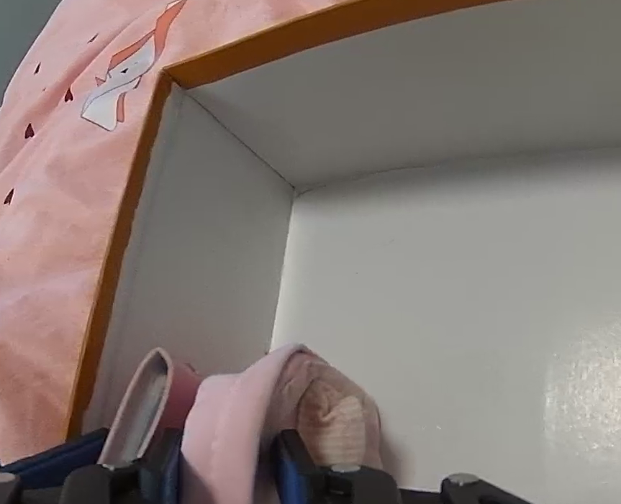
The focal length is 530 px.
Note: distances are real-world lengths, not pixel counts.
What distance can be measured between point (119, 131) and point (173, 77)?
134 mm

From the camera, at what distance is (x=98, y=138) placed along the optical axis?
348 millimetres

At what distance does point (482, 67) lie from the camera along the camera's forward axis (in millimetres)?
199

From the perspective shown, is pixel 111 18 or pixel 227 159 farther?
pixel 111 18

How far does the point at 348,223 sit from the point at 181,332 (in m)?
0.110

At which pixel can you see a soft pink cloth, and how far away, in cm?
(240, 450), 11.5 cm

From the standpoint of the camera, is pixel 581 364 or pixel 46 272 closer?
pixel 581 364

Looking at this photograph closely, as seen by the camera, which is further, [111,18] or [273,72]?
[111,18]

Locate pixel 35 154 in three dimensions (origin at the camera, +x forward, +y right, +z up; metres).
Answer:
(0.395, -0.221, 0.085)

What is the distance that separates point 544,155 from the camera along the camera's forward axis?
24.2cm

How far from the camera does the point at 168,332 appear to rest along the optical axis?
0.218m

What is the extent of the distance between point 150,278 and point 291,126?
100 millimetres

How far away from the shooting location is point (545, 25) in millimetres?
170

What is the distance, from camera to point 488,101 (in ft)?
0.712

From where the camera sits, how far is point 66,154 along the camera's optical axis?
348mm

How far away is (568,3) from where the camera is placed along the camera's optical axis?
157 mm

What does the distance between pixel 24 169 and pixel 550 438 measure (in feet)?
1.370

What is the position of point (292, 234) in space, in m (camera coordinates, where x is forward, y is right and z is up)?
(0.304, -0.010, 0.010)
